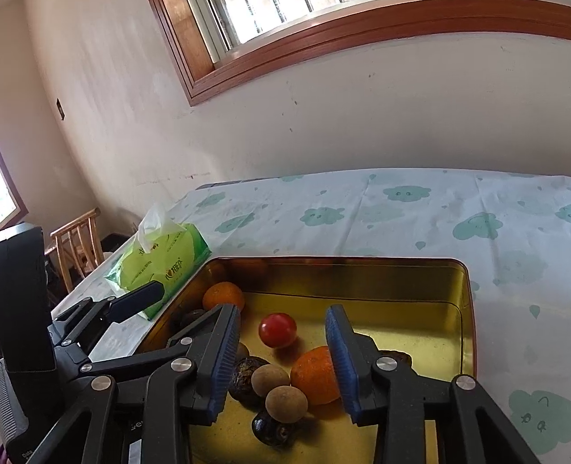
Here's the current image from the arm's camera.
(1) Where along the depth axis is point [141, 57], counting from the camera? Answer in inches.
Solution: 30.0
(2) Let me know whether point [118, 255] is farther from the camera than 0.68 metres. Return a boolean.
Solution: False
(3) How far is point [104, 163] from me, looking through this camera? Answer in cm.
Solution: 154.0
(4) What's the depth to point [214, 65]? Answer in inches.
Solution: 29.1
